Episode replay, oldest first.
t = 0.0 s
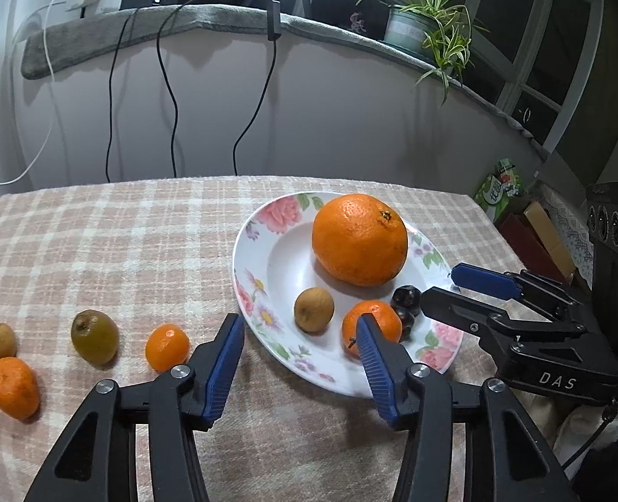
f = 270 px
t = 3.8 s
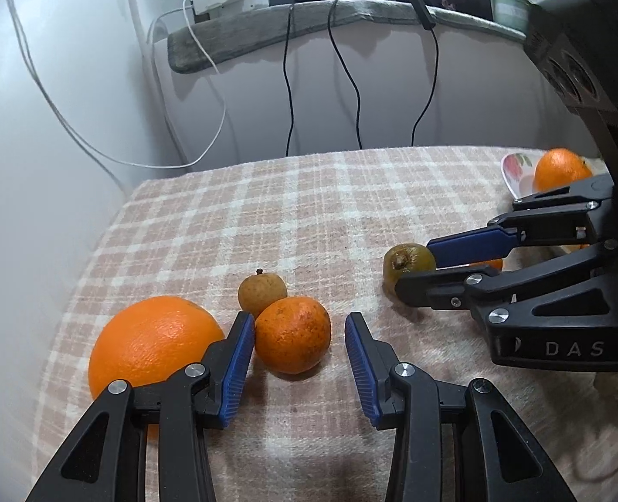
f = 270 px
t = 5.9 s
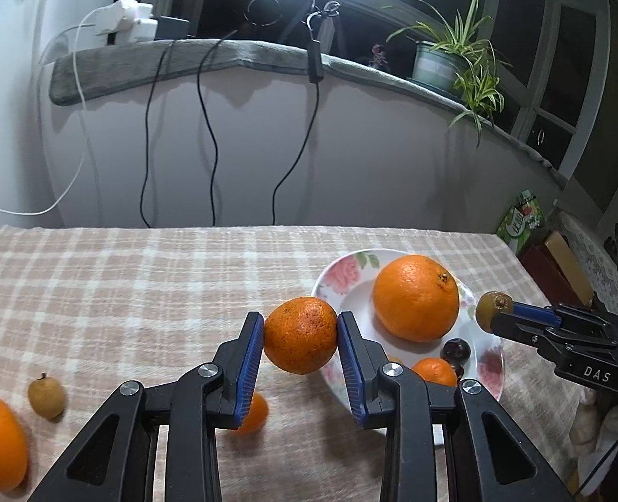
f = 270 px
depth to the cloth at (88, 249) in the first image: 0.16 m
